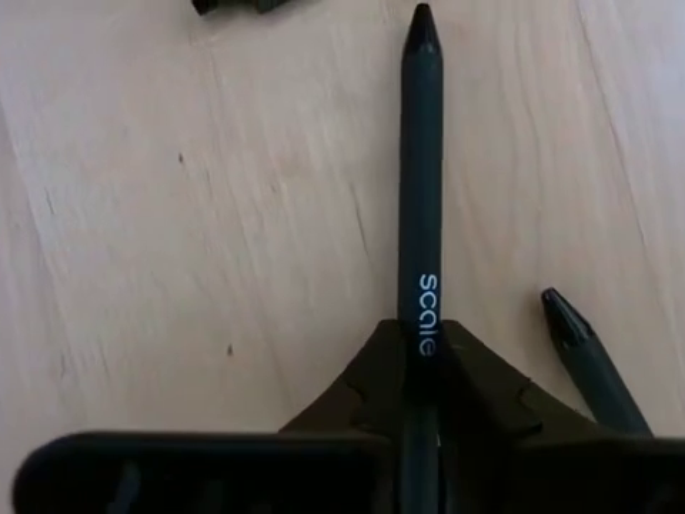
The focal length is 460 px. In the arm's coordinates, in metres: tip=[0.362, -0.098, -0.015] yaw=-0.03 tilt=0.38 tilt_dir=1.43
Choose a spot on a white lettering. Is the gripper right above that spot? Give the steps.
White lettering: pixel (427, 304)
Where the gripper would land: (416, 342)
Error right in the picture ≈ 0.001 m
Error up in the picture ≈ 0.010 m
Picture right, in the arm's axes = (cos(yaw), sin(yaw)) = (cos(-0.03), sin(-0.03)) = (1.000, -0.030)
Picture up, in the arm's axes = (-sin(yaw), cos(yaw)) = (0.030, 1.000)
Move = error right * picture right + error up * picture up = 0.001 * (1.000, -0.030) + 0.010 * (0.030, 1.000) = (0.001, 0.010) m
New position = tip + move = (0.362, -0.098) + (0.001, 0.010) = (0.363, -0.088) m
Distance to move = sqrt(0.001^2 + 0.010^2) = 0.010 m
Lined up (within 0.02 m)? 0.010 < 0.02, so yes
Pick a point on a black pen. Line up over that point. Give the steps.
Black pen: pixel (421, 170)
Where the gripper would land: (416, 342)
Error right in the picture ≈ -0.001 m
Error up in the picture ≈ 0.038 m
Picture right, in the arm's axes = (cos(yaw), sin(yaw)) = (cos(-0.03), sin(-0.03)) = (1.000, -0.030)
Picture up, in the arm's axes = (-sin(yaw), cos(yaw)) = (0.030, 1.000)
Move = error right * picture right + error up * picture up = -0.001 * (1.000, -0.030) + 0.038 * (0.030, 1.000) = (0.000, 0.038) m
New position = tip + move = (0.362, -0.098) + (0.000, 0.038) = (0.362, -0.060) m
Distance to move = sqrt(0.000^2 + 0.038^2) = 0.038 m
Lined up already (within 0.02 m)? 0.038 >= 0.02, so no
